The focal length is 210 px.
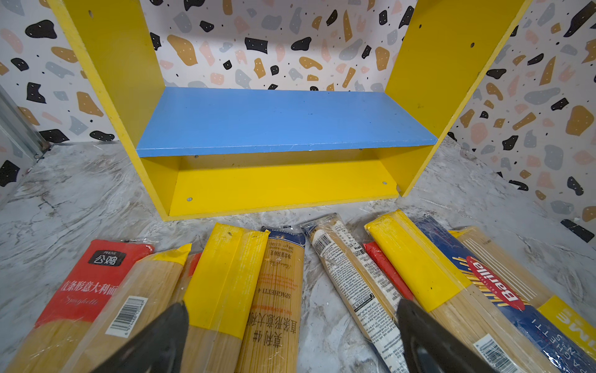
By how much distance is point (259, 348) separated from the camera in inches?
9.53

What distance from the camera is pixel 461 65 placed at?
33.1 cm

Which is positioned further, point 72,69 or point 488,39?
point 72,69

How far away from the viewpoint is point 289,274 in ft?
1.018

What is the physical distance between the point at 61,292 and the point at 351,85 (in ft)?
2.324

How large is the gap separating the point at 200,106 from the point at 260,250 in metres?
0.259

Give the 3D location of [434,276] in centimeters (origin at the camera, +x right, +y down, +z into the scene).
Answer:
(20.4, 10.8, 30.1)

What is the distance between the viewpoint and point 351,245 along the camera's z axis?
351 millimetres

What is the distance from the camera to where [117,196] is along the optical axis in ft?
1.325

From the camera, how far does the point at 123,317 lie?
0.758 ft

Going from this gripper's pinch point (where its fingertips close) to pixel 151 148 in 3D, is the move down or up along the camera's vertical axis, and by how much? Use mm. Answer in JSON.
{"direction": "up", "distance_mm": 111}

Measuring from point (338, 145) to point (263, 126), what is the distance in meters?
0.127

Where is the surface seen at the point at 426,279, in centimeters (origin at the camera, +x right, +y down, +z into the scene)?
(19.1, 11.2, 30.1)

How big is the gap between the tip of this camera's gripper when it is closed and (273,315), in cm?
19.8

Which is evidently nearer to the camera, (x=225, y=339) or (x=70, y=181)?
(x=225, y=339)

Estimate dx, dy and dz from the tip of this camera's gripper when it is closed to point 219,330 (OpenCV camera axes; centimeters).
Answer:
(-8.2, 8.9, 13.9)

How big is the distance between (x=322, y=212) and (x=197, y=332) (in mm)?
282

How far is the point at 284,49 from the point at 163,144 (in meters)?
0.378

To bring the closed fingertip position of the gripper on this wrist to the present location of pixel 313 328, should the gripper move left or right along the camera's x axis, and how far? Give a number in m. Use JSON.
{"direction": "right", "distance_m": 0.028}

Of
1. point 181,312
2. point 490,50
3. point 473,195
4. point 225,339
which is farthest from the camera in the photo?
point 473,195

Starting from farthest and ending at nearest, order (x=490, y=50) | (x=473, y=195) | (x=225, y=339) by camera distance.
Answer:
(x=473, y=195) → (x=490, y=50) → (x=225, y=339)

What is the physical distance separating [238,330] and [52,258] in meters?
0.316

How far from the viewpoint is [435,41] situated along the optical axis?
37.1 centimetres

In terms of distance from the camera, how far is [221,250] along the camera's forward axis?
0.967 feet

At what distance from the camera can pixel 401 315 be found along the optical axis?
9.0cm

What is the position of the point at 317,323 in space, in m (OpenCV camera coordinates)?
(0.034, 0.168, 0.295)
